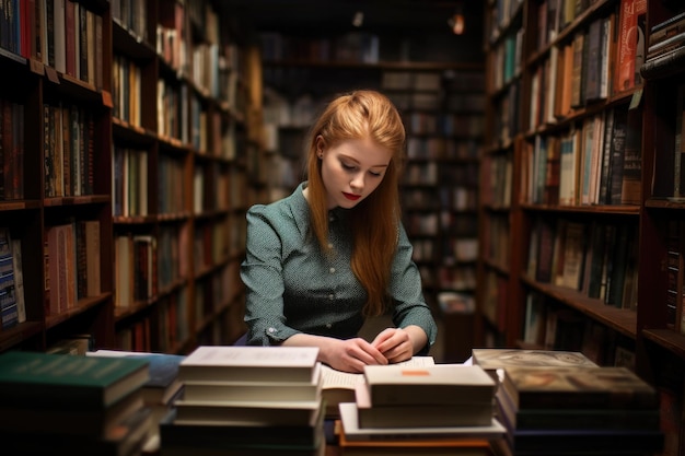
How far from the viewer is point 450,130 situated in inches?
219

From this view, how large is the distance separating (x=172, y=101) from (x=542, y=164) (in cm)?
180

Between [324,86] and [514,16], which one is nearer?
[514,16]

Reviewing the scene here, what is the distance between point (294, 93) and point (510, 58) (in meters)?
2.91

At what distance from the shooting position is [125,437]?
0.70 m

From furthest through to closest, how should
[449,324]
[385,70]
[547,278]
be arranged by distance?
1. [385,70]
2. [449,324]
3. [547,278]

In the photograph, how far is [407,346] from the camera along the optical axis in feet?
4.00

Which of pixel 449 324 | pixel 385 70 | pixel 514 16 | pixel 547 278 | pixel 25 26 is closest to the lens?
pixel 25 26

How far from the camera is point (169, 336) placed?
109 inches

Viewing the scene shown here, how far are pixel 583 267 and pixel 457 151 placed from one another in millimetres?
3665

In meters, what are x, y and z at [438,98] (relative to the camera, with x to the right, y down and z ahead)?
(0.97, -1.31, 5.53)

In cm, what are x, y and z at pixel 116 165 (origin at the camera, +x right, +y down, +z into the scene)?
(-85, -24, 206)

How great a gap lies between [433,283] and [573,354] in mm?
4457

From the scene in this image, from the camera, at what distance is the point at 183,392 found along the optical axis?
2.85 ft

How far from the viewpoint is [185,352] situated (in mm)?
3008

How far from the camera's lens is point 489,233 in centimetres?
383

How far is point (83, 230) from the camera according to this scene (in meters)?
1.74

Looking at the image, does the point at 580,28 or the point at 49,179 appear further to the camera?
the point at 580,28

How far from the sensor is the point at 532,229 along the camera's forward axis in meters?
2.70

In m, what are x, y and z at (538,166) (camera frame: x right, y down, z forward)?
(0.90, -0.28, 2.49)

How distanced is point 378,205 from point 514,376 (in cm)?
77

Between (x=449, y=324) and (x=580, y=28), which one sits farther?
(x=449, y=324)

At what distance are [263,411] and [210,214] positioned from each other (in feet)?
9.61
